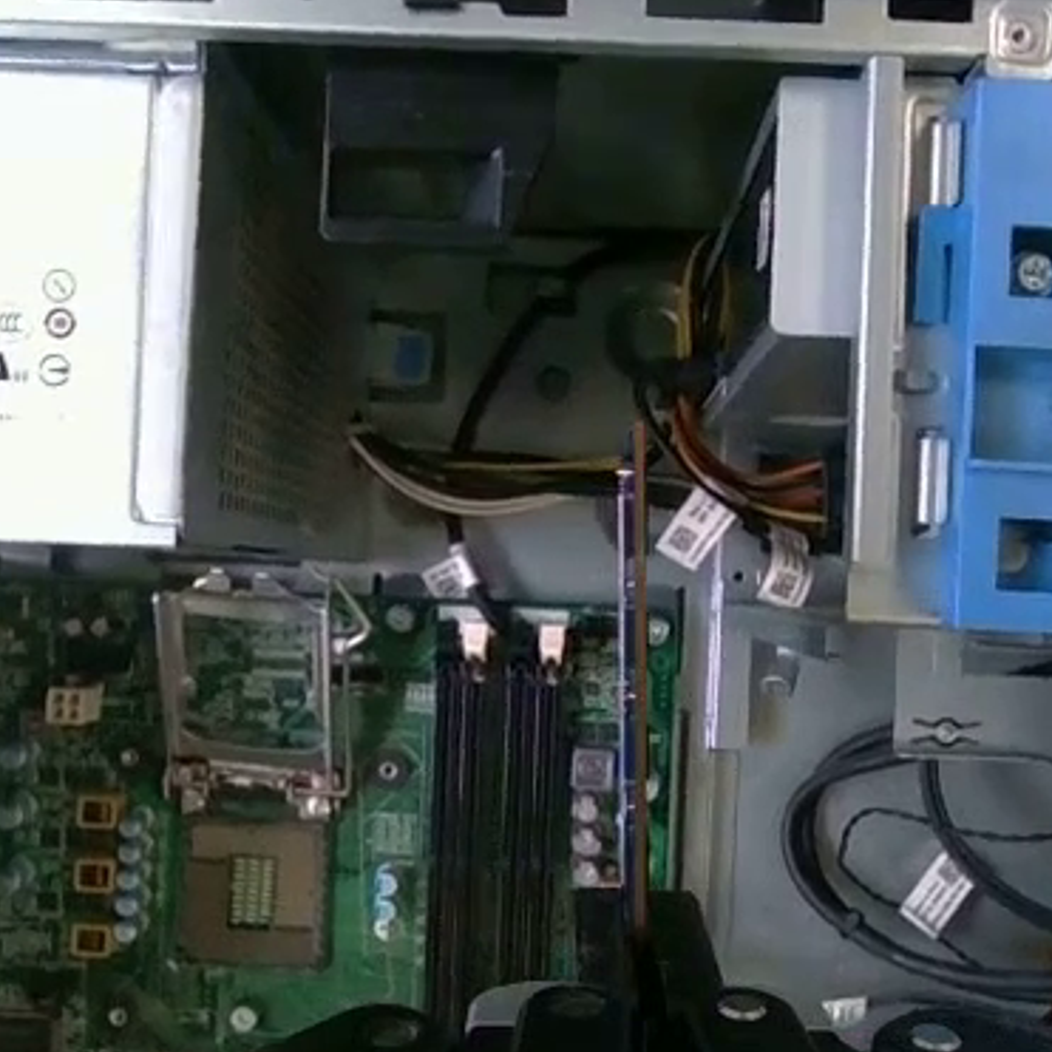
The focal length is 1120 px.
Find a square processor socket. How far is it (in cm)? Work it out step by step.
Position in the image: (256, 877)
Edges: (182, 893), (327, 893)
Size in the image = 327 - 182 = 145 px
True size ≈ 4.2 cm
Depth = focal length * true size / size in the image = 1120 * 4.2 / 145 = 32.4 cm
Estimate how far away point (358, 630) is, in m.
0.31
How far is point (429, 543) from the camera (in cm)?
33.0
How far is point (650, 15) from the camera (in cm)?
16.8
